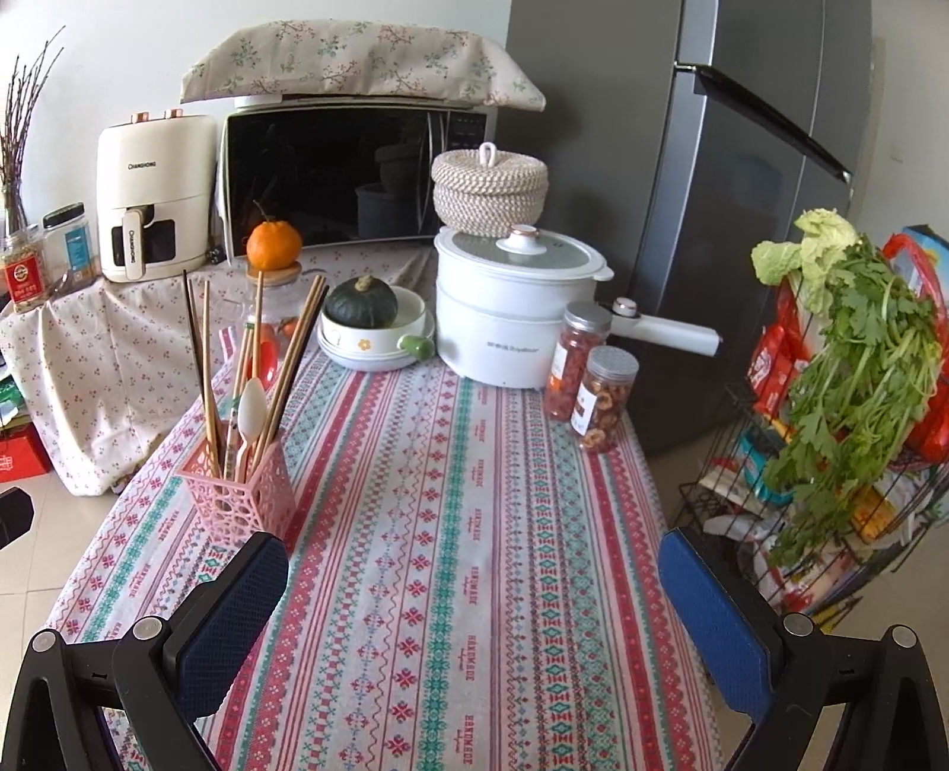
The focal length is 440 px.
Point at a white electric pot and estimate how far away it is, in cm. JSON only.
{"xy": [505, 293], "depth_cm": 51.7}
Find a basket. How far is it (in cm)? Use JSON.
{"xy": [489, 191], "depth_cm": 53.4}
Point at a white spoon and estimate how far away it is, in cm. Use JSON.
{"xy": [252, 413], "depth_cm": 32.1}
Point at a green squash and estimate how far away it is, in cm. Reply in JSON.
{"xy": [360, 303], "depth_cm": 57.8}
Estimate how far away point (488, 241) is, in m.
0.59
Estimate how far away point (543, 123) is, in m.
0.82
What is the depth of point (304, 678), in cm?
26.6
